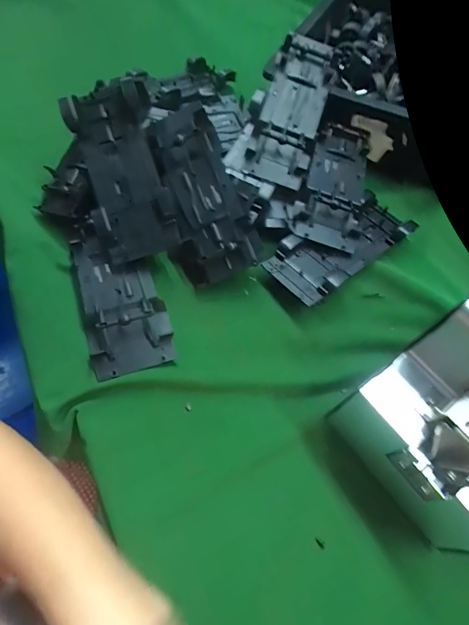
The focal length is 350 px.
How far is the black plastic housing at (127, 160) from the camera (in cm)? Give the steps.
Edge pixels: (101, 85), (150, 256)
Actual span ≈ 18.6 cm
Span in the image = √((150 - 101)² + (256 - 85)²) = 178 px
Depth = focal length × actual span / span in the image = 350 × 18.6 / 178 = 36.6 cm
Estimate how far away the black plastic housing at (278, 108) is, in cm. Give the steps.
Edge pixels: (330, 47), (261, 196)
Actual span ≈ 19.7 cm
Span in the image = √((330 - 261)² + (196 - 47)²) = 164 px
Depth = focal length × actual span / span in the image = 350 × 19.7 / 164 = 42.0 cm
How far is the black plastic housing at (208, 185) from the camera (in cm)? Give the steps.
Edge pixels: (162, 118), (226, 279)
Actual span ≈ 18.3 cm
Span in the image = √((226 - 162)² + (279 - 118)²) = 173 px
Depth = focal length × actual span / span in the image = 350 × 18.3 / 173 = 37.0 cm
